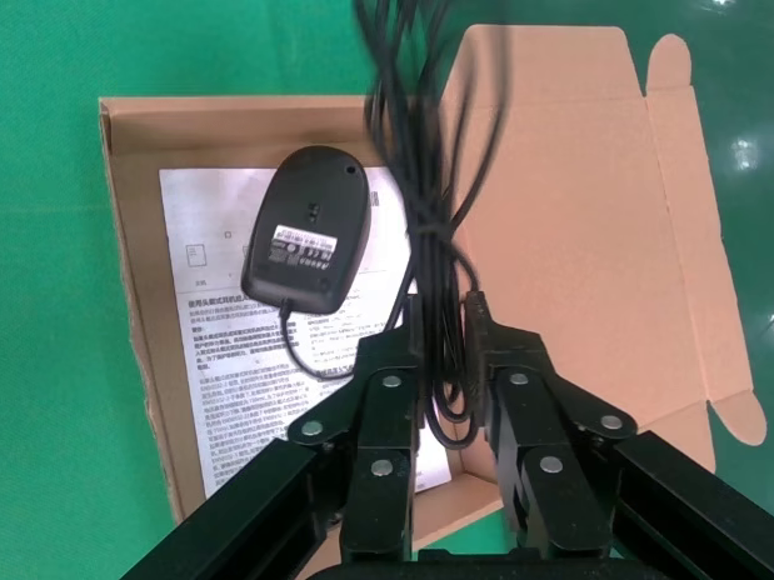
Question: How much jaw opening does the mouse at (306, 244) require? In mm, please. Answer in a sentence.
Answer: The estimated width of the mouse at (306, 244) is 60 mm.

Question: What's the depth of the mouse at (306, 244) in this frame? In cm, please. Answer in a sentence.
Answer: From the lens, the mouse at (306, 244) is about 29.0 cm away.

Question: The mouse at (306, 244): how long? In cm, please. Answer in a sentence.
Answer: Physically, the mouse at (306, 244) is about 9.4 cm in length.

